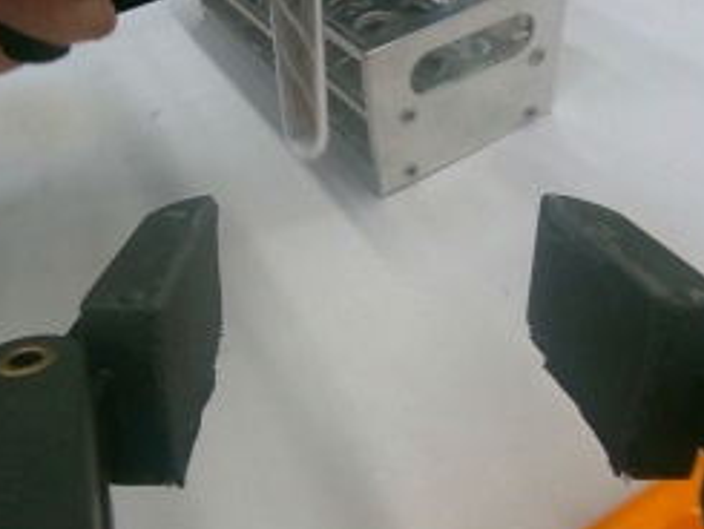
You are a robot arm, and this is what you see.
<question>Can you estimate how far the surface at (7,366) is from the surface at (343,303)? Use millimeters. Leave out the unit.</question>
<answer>188</answer>
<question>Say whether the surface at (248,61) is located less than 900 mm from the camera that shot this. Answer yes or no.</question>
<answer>Yes</answer>
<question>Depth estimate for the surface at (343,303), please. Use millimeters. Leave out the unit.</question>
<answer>254</answer>
